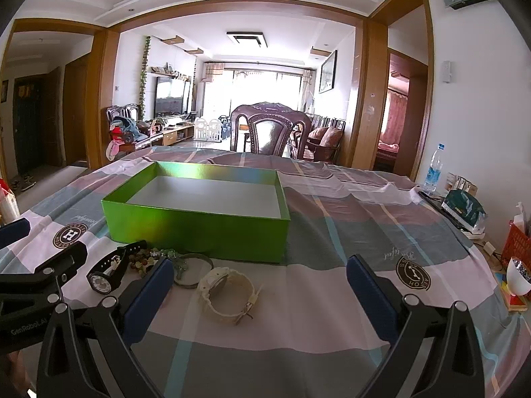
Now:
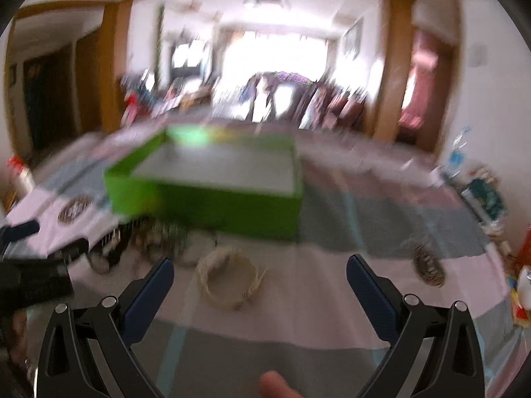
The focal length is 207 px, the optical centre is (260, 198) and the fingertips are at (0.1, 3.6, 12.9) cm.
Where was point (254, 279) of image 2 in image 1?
[251, 295]
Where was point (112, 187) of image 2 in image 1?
[109, 213]
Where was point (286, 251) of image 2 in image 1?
[277, 272]
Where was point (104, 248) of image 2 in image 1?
[104, 271]
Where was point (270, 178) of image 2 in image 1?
[258, 205]
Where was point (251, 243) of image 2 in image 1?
[244, 266]
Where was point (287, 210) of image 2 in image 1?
[275, 235]
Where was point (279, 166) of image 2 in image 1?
[265, 194]
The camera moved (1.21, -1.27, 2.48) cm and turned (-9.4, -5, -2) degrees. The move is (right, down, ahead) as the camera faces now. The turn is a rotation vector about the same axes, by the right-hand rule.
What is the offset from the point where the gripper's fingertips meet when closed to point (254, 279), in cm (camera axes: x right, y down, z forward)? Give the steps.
Same point in image 1: (251, 295)
Lens distortion: too large to triangulate
Depth ≈ 20.2 cm
Right of the camera ≈ -0.7 cm
Down from the camera ≈ 8.4 cm
Offset = (right, down, depth) - fingertips = (-0.7, 8.4, 20.2) - (0.1, 3.6, 12.9) = (-0.8, 4.8, 7.3) cm
Would closing now pinch that exact spot? no
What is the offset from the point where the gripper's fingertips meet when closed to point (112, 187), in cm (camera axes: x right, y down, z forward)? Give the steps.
Same point in image 1: (109, 213)
Lens distortion: noticeable, but triangulation still works here
Corrected for the turn = (109, 213) rotated by (9.4, 5, 2) degrees = (135, 174)
Shift in x = 135 - 112 = 23 px
Pixels from centre = 135 - 260 = -125 px
Depth = (focal length × move right - pixels from centre × move ahead) / shift = (207 × 1.21 - (-125) × 2.48) / 23 = (250.47 - (-310)) / 23 = 560.47 / 23 = 24.4 cm
Right of the camera ≈ -21.4 cm
Down from the camera ≈ -1.6 cm
Offset = (right, down, depth) - fingertips = (-21.4, -1.6, 24.4) - (0.1, 3.6, 12.9) = (-21.5, -5.2, 11.5) cm
Would closing now pinch that exact spot? no
